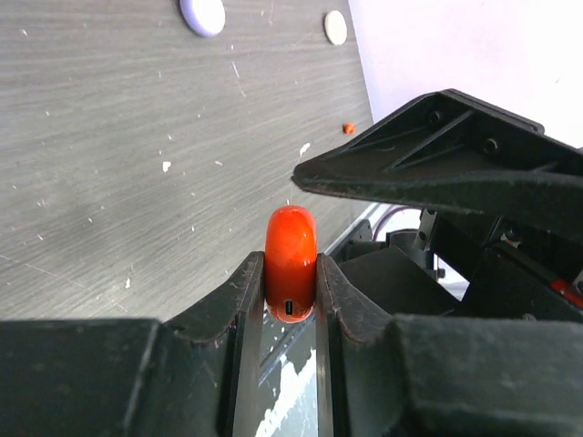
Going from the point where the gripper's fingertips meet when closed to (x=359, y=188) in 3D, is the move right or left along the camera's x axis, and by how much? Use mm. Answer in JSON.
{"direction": "right", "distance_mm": 28}

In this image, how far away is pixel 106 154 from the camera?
273 millimetres

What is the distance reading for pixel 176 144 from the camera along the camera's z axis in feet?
1.075

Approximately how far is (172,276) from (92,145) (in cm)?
12.5

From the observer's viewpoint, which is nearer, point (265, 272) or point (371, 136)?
point (265, 272)

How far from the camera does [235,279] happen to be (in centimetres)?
11.0

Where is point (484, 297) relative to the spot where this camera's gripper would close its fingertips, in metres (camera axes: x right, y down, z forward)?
(0.098, 0.022, 0.026)

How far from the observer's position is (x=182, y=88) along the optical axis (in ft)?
1.103

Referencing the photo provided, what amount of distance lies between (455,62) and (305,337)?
56.2 cm

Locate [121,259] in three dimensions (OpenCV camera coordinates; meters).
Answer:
(-0.134, 0.031, 0.279)

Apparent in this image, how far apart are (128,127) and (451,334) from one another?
30.9 centimetres

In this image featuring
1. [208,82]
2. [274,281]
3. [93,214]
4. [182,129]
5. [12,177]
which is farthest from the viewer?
[208,82]

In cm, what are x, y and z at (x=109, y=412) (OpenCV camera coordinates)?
(-1.6, 1.7, 3.1)

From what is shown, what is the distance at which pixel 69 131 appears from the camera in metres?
0.253

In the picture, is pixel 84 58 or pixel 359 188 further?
pixel 84 58

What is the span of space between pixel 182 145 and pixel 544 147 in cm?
28.6

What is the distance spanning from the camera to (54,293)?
23.9 centimetres

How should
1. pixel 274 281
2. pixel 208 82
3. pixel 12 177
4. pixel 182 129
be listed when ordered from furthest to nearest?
pixel 208 82 → pixel 182 129 → pixel 12 177 → pixel 274 281

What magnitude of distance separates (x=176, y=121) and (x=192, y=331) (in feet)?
0.974

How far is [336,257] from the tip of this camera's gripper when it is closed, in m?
0.407

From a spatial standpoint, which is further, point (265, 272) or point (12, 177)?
point (12, 177)

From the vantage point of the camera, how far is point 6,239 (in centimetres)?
21.9

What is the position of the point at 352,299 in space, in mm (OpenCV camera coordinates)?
(16, 21, 94)

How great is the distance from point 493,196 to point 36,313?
0.268 m

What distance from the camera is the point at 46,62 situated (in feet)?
0.798

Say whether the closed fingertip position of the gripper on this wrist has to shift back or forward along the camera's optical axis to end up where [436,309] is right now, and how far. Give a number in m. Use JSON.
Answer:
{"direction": "forward", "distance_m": 0.034}

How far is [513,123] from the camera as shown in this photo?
5.29 inches
